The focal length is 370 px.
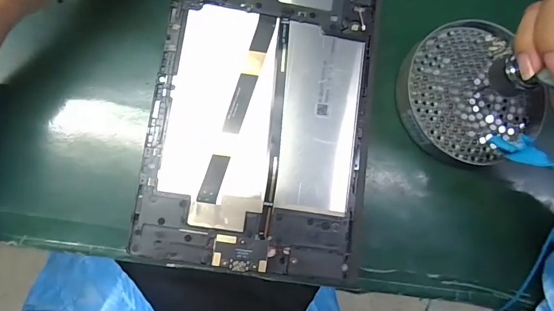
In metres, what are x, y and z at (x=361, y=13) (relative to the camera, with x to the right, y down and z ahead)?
(0.062, -0.106, 0.280)

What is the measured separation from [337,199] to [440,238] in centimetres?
10.6

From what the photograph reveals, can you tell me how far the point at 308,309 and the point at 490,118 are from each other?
259mm

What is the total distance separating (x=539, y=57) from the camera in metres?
0.21

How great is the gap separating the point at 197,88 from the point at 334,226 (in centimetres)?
13.6

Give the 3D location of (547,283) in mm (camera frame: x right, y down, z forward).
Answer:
(202, 96, 303)

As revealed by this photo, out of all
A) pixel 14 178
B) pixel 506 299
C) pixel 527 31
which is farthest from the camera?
pixel 506 299

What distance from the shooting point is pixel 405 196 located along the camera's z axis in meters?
0.31

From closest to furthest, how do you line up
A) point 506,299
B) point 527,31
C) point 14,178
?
1. point 527,31
2. point 14,178
3. point 506,299

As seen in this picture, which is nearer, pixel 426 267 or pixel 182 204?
pixel 182 204

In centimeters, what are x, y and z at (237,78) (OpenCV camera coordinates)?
(-2.9, -5.5, 26.4)

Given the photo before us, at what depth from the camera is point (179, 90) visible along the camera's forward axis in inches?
10.15

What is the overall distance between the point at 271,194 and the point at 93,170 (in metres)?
0.14

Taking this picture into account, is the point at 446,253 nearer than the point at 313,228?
No

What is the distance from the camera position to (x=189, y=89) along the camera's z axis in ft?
0.85

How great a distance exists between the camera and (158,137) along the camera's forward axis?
25.0cm

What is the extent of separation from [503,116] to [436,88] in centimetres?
6.0

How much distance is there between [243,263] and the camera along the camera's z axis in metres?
0.25

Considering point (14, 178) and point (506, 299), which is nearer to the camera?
point (14, 178)

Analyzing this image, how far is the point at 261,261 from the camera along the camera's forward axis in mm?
255

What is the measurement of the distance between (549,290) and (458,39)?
0.20 metres

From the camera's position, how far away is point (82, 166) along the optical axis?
273mm

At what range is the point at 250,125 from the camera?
10.35 inches
